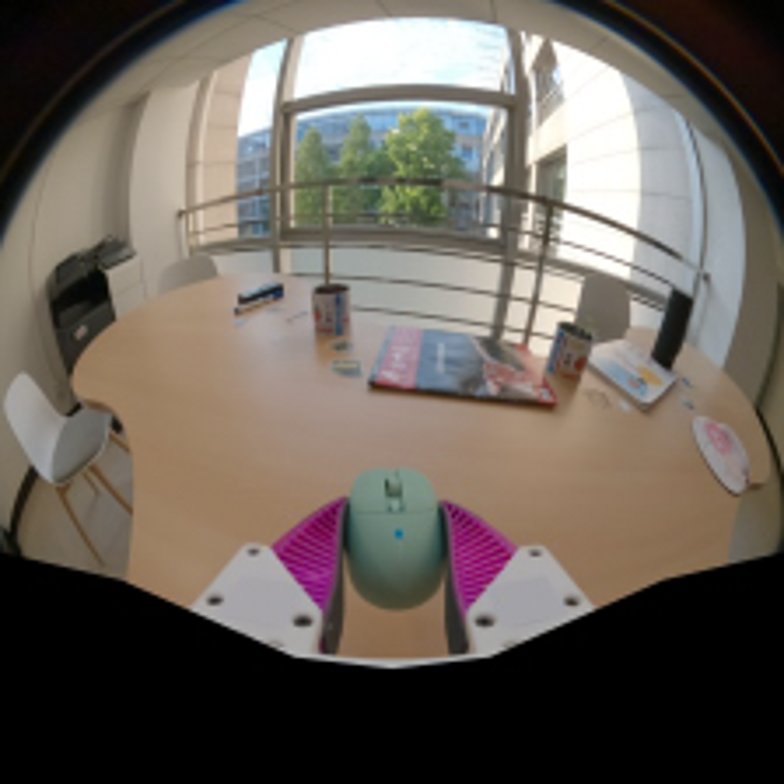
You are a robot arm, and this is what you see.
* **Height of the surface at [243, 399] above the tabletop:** 0.0 cm
